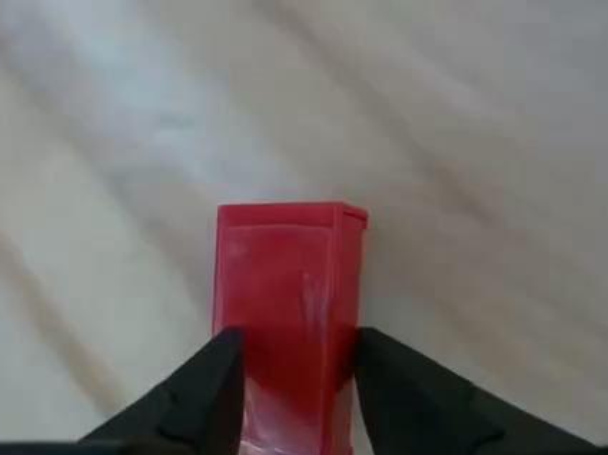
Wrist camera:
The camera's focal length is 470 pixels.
Fingertips: closer than 1 cm to the red block at (288, 243)? True or false?
False.
